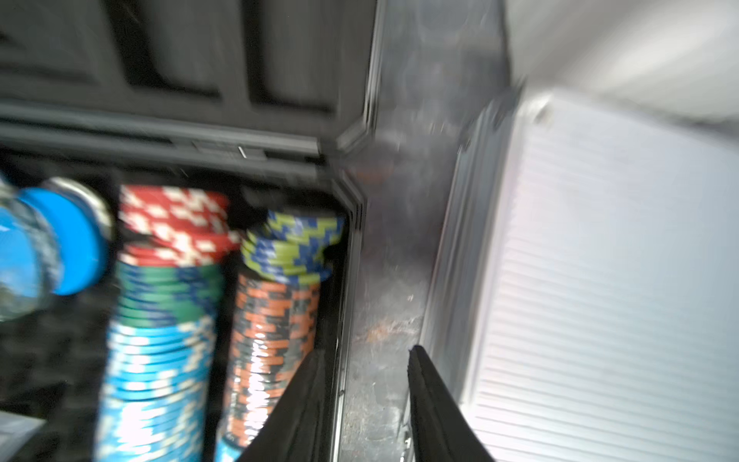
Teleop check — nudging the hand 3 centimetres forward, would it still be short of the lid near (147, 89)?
Yes.
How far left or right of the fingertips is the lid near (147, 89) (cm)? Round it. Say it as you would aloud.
Ten centimetres left.
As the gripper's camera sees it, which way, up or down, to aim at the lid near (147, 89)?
Up.
